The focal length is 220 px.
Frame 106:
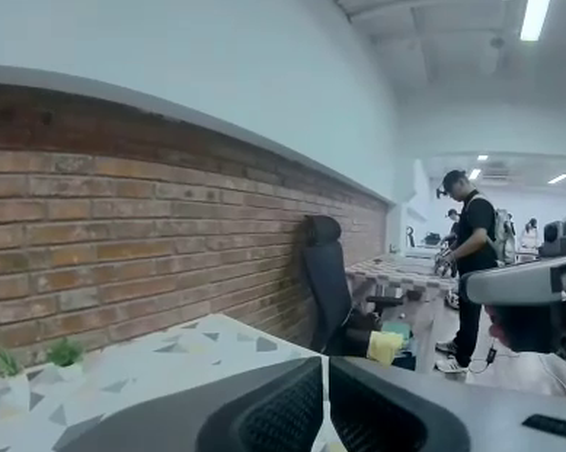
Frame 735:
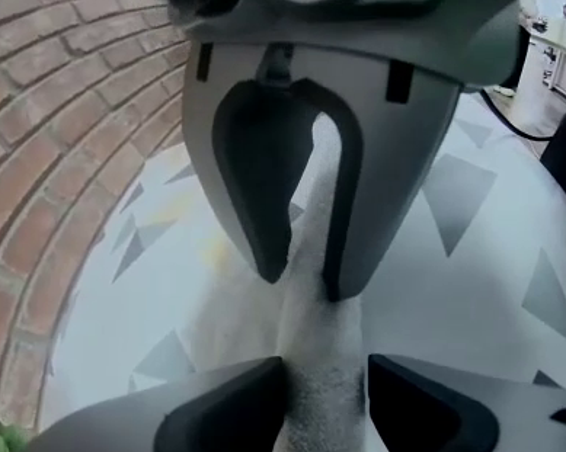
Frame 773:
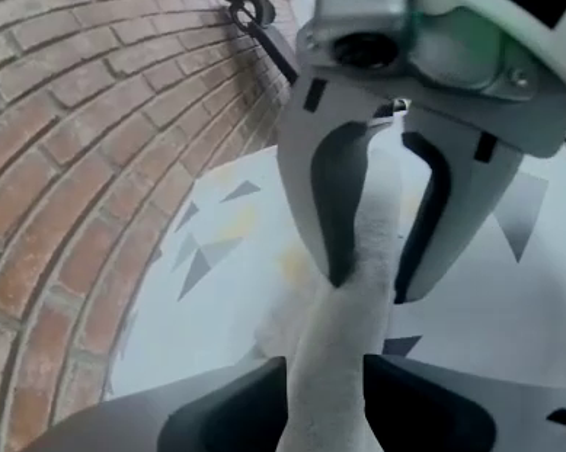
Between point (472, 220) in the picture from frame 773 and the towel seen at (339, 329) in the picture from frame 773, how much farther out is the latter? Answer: 0.04 m
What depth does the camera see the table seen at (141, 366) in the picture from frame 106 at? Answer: 0.44 m
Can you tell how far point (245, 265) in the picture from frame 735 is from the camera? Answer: 0.18 m
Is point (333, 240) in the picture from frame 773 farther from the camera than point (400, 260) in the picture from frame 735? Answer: no
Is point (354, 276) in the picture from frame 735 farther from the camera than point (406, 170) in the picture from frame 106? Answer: no
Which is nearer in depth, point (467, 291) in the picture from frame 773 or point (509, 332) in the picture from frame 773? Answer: point (509, 332) in the picture from frame 773
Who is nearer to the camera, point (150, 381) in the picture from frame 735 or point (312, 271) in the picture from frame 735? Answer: point (312, 271) in the picture from frame 735
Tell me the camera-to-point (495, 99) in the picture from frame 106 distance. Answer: 1.74 m
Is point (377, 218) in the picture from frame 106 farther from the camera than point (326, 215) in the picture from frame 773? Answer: yes
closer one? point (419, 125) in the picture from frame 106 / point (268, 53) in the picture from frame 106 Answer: point (268, 53) in the picture from frame 106
